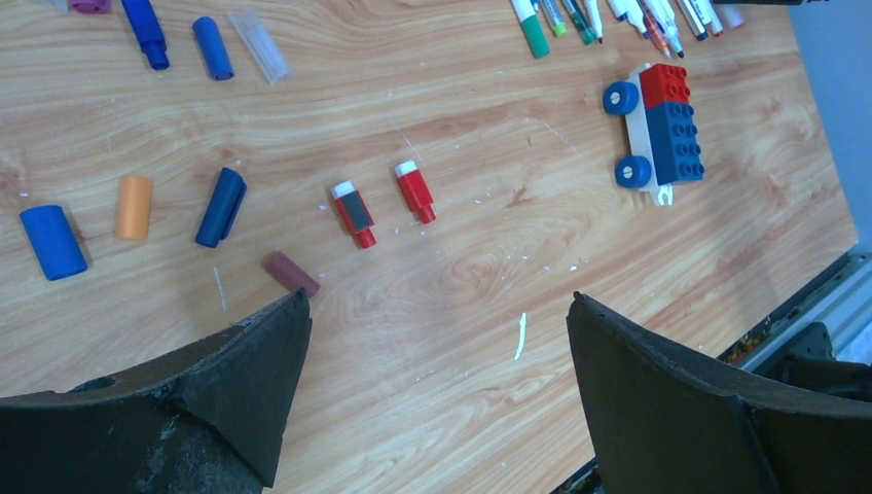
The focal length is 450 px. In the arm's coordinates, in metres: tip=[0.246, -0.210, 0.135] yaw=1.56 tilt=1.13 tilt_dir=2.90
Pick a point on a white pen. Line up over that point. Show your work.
White pen: at (594, 21)
Going straight down, the gripper lands at: (346, 316)
Error right in the picture ≈ 0.198 m
Error up in the picture ≈ 0.256 m
Picture right, in the arm's axes = (cos(yaw), sin(yaw)) = (cos(1.56), sin(1.56)) = (0.011, 1.000)
Picture up, in the arm's axes = (-sin(yaw), cos(yaw)) = (-1.000, 0.011)
Move = error right × picture right + error up × picture up = 0.198 × (0.011, 1.000) + 0.256 × (-1.000, 0.011) = (-0.254, 0.201) m
Target = tip + move = (0.246, -0.210) + (-0.254, 0.201) = (-0.008, -0.009) m
Length of the move = √((-0.254)² + 0.201²) = 0.324 m
Lined up already (within 0.02 m)? 0.324 ≥ 0.02, so no
